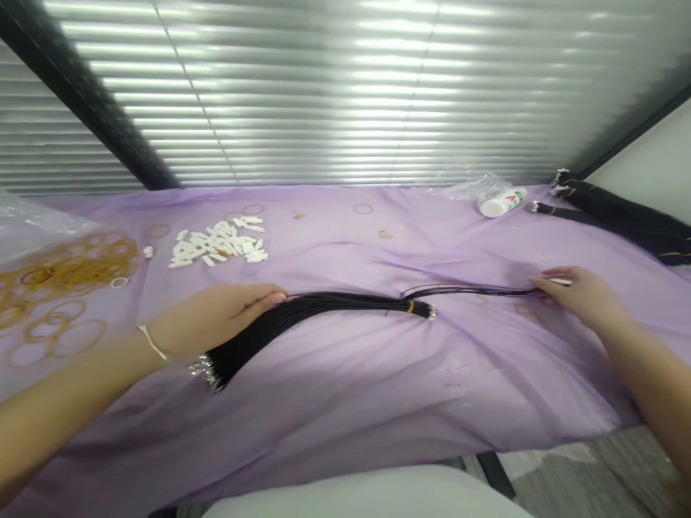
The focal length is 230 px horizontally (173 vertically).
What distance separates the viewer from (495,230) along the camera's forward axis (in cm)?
46.6

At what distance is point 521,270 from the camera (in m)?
0.39

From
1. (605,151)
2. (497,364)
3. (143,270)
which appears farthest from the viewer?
(605,151)

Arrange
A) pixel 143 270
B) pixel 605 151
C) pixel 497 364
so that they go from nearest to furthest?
pixel 497 364
pixel 143 270
pixel 605 151

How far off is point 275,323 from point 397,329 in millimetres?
166

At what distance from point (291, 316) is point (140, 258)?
299 millimetres

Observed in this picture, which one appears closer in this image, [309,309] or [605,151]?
[309,309]

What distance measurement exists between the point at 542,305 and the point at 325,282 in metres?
0.34

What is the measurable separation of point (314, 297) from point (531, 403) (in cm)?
29.9

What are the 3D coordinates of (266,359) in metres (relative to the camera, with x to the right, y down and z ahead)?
(-0.097, 0.166, 0.281)

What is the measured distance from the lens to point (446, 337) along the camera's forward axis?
0.31 meters

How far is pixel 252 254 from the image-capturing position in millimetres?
389

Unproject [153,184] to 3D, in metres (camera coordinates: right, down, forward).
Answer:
(-0.416, -0.215, 0.491)

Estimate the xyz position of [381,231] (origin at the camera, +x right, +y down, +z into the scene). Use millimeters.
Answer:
(72, -74, 451)

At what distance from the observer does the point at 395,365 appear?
0.28m

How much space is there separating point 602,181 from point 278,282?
0.84 metres

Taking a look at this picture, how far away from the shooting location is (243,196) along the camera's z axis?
1.640 ft

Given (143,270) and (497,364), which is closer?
(497,364)

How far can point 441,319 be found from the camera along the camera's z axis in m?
0.33

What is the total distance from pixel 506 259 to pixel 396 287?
0.748 feet

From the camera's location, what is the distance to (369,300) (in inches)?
11.66

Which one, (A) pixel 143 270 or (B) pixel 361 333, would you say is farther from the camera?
(A) pixel 143 270

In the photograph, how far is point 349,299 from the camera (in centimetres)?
29.5
